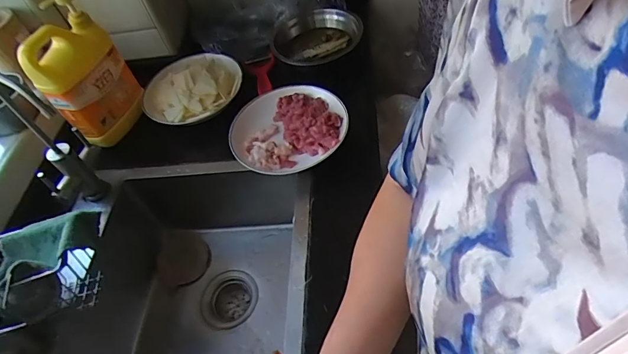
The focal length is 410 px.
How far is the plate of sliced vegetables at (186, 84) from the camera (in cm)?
79.8
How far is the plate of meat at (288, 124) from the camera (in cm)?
68.8
